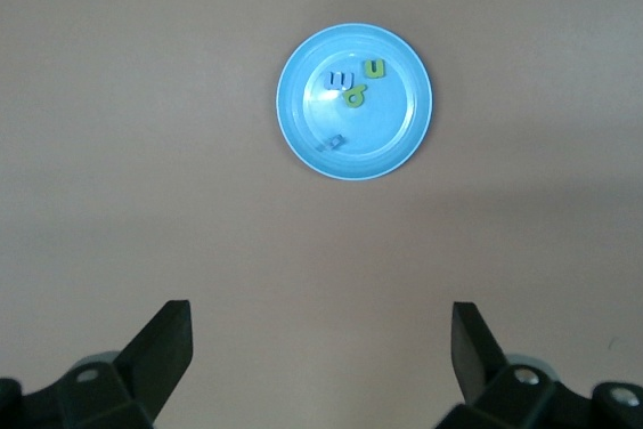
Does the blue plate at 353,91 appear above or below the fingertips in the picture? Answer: above
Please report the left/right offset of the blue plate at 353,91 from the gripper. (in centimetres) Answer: right: 1.6
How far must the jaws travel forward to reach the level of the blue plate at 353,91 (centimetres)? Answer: 42.3
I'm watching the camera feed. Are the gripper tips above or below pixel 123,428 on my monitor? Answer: above
